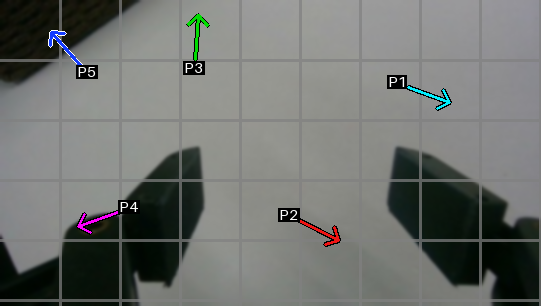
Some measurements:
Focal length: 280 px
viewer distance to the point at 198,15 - 28.4 cm.
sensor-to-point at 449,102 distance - 17.9 cm.
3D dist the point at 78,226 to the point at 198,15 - 27.2 cm.
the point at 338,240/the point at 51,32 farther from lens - The point at 51,32.
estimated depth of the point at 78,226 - 6.5 cm.
